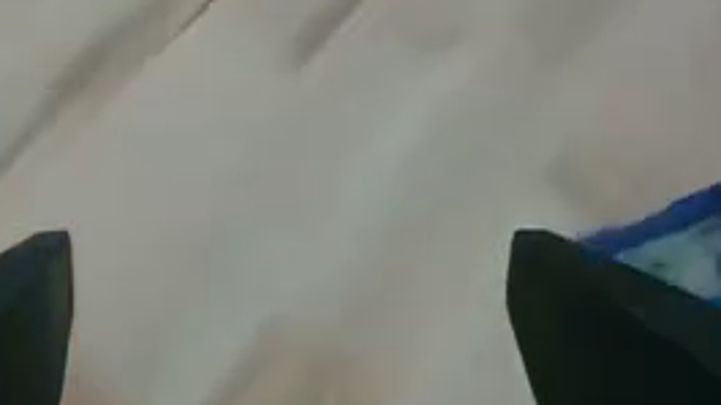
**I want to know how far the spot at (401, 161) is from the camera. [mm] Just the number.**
305

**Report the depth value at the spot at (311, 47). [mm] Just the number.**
319

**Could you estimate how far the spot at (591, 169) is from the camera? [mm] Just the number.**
316

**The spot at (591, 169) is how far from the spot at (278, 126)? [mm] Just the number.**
107

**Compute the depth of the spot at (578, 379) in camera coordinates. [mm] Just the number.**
97

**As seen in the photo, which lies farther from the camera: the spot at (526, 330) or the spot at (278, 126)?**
spot at (278, 126)

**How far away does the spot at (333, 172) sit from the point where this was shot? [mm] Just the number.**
299

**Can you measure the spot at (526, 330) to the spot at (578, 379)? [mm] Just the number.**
12

